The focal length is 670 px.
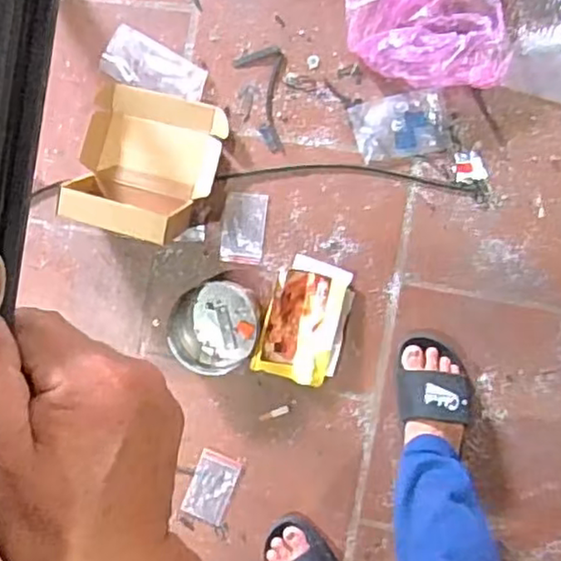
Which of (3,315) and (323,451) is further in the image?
(323,451)

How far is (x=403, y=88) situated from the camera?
41.30 inches

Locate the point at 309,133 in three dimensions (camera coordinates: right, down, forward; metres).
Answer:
(0.048, -0.243, 1.087)

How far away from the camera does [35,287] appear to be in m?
1.156

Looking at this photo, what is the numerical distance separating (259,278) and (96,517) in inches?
34.34

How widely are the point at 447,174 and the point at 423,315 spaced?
0.755ft

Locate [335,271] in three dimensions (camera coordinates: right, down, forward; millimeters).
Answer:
(89, -16, 1093)

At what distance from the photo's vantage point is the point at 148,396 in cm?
26.7

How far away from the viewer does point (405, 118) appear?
3.482 ft

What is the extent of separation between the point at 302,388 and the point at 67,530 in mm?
886

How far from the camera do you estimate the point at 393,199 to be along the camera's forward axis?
108.5cm

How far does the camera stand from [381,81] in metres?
1.061

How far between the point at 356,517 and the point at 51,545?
963 millimetres

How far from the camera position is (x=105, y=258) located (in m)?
1.133

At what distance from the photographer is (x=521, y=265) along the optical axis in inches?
42.22

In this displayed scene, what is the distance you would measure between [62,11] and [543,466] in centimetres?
109.2

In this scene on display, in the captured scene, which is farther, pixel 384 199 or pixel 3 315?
pixel 384 199

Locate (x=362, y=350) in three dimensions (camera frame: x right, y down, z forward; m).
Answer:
(0.133, 0.112, 1.108)

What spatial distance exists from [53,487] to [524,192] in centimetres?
96.5

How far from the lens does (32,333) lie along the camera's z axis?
26.8 cm
